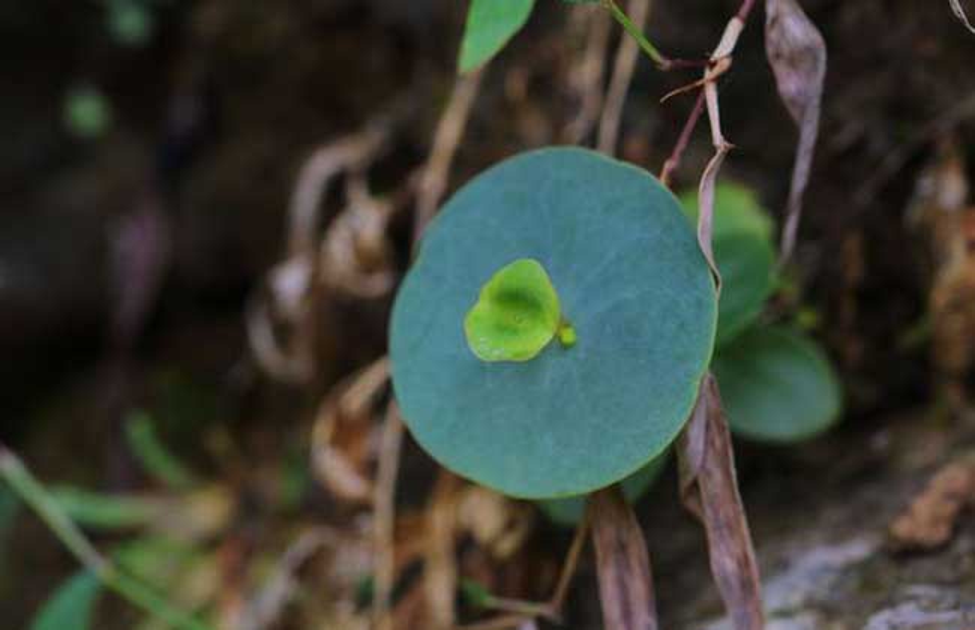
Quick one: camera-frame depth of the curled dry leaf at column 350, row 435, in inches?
That's 10.7 in.
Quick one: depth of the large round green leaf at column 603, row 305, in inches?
That's 7.5 in.
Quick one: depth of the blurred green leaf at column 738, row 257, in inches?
That's 8.9 in.
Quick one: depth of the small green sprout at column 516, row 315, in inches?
That's 7.3 in.
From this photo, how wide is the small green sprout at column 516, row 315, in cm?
Roughly 1.3 cm.
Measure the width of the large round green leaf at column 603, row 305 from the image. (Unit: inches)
About 1.7 in.
